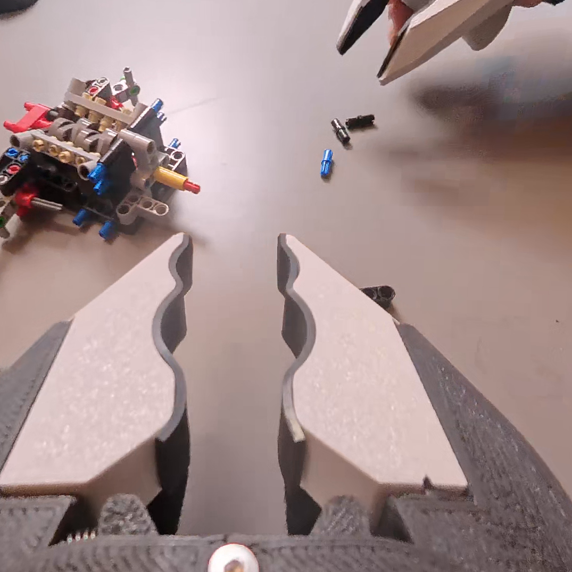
camera to pixel 27,206 distance pls
Report lengths in cm. Digits only.
20.1
camera to pixel 563,373 distance pls
Report lengths in cm. Digits only.
18.9
camera to pixel 47,21 distance pls
Report lengths in cm. Digits only.
29.3
camera to pixel 459,339 distance pls
Report lengths in cm. Digits only.
19.3
camera to pixel 336,142 distance pls
Report lengths in cm. Digits only.
24.7
camera to pixel 254,330 distance pls
Report lengths in cm. Digits only.
18.8
depth of pixel 86,293
Report lengths in cm. Digits only.
19.1
What is the Euclidean distance between pixel 47,21 and pixel 563,373? Report lengths in cm. Digits only.
38.3
